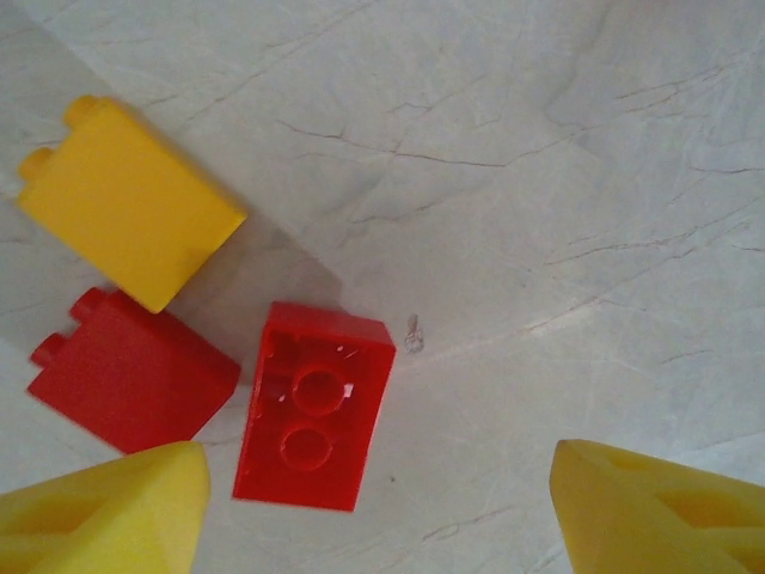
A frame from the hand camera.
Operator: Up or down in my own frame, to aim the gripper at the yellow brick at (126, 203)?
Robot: Up.
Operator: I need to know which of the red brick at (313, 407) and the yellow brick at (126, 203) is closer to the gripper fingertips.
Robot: The red brick.
